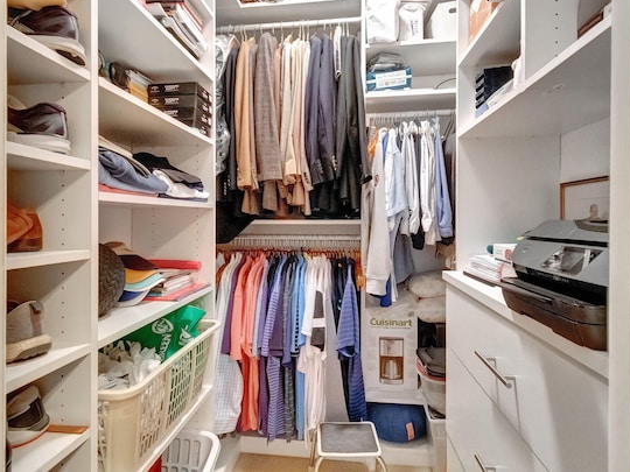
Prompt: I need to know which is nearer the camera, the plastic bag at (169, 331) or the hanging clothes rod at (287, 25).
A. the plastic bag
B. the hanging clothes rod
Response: A.

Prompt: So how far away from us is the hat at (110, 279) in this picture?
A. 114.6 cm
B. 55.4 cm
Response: A.

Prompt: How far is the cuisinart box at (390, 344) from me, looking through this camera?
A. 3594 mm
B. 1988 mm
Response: B.

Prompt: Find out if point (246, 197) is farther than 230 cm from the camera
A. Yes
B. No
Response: B.

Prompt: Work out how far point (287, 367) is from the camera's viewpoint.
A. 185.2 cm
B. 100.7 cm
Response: A.

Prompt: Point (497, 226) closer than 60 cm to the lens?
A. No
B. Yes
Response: A.

